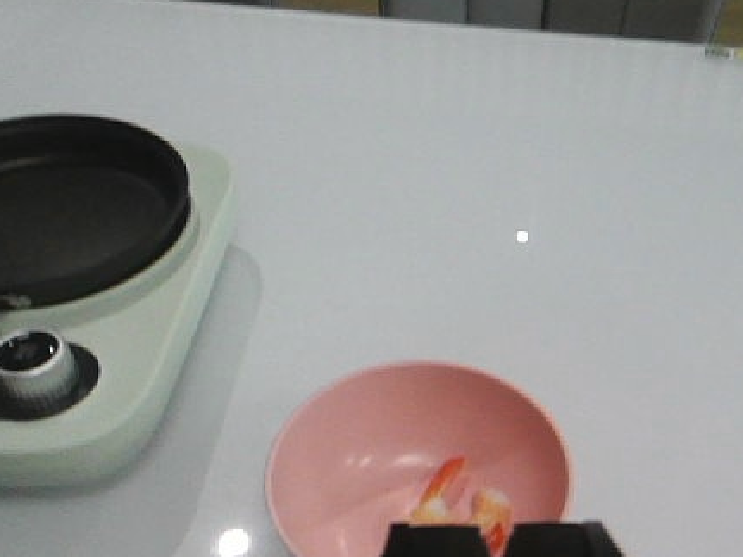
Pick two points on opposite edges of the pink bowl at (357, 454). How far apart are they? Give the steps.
Physical size ≈ 13.2 cm
Edge pixels: (273, 516), (543, 413)
Apparent size = sqrt((543 - 273)^2 + (516 - 413)^2) = 289 px
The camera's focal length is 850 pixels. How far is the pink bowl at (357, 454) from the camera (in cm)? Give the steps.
Distance = focal length * physical size / apparent size = 850 * 13.2 / 289 = 38.8 cm
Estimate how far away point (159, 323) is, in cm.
42.6
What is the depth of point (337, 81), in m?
0.732
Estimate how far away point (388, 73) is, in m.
0.749
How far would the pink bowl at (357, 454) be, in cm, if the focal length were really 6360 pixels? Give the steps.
Distance = focal length * physical size / apparent size = 6360 * 13.2 / 289 = 290.5 cm
